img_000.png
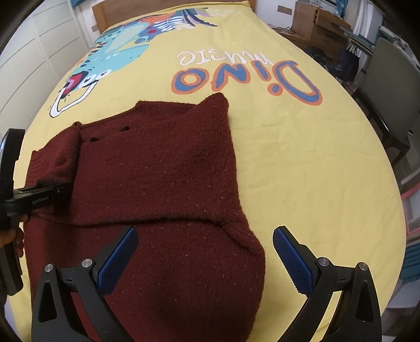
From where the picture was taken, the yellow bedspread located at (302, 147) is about 226 millimeters away.
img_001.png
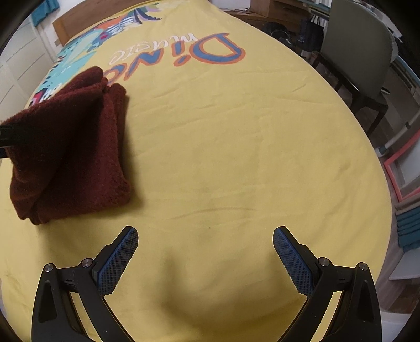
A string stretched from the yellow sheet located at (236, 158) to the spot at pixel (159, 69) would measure 246 millimeters.
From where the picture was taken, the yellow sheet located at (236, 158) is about 187 millimeters away.
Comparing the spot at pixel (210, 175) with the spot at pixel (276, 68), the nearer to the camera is the spot at pixel (210, 175).
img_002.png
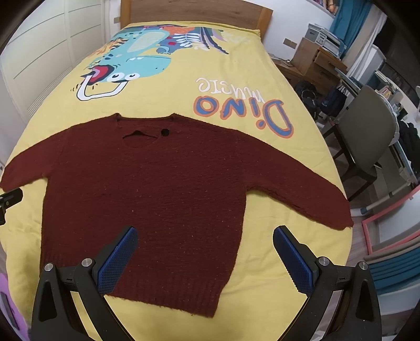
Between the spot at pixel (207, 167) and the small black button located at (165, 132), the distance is 145 millimeters.
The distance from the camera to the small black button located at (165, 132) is 394 millimeters.
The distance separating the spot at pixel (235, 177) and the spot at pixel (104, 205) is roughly 294 millimeters.
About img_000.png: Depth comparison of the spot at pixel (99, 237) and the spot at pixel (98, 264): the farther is the spot at pixel (99, 237).
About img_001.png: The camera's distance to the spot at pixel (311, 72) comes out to 262 millimeters.
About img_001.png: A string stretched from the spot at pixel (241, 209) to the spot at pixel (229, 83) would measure 204 millimeters.
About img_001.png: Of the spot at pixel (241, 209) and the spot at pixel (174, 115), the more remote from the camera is the spot at pixel (174, 115).
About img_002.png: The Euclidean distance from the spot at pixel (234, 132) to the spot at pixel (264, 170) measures 132 millimeters.
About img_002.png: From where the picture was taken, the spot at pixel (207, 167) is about 366 millimeters away.
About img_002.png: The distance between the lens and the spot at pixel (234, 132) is 424 millimeters.
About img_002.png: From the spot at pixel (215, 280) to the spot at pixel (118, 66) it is 963 millimeters.
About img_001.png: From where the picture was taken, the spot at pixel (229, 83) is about 234 millimeters away.
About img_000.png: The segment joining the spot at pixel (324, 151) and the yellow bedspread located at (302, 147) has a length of 48 millimeters.
